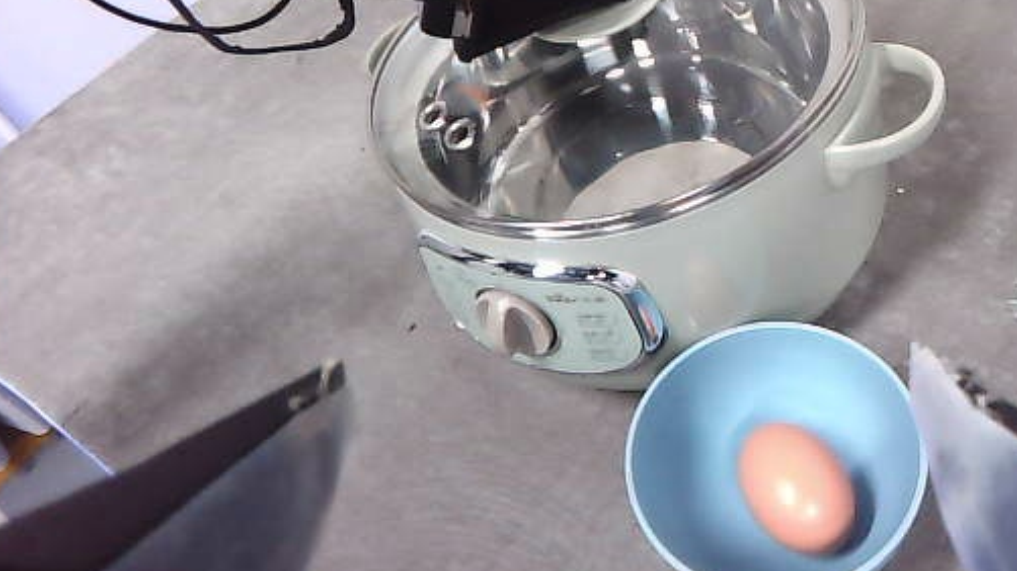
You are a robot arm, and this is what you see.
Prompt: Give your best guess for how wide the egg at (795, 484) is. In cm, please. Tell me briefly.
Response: The width of the egg at (795, 484) is 5.5 centimetres.

